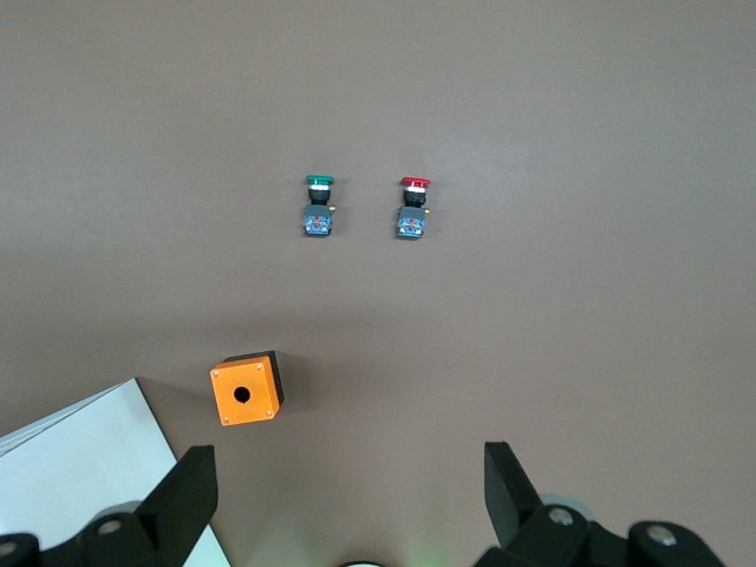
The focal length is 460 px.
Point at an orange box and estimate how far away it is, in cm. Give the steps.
Location: (248, 389)
Endpoints: (241, 356), (254, 421)
Size in the image = sqrt((254 - 241)**2 + (421 - 356)**2) = 66 px
Actual size ~ 8.8 cm
Depth = focal length * actual size / size in the image = 460 * 8.8 / 66 = 61.3 cm
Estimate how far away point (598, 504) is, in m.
0.675
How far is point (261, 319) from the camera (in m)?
0.652
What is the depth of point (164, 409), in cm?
67.3
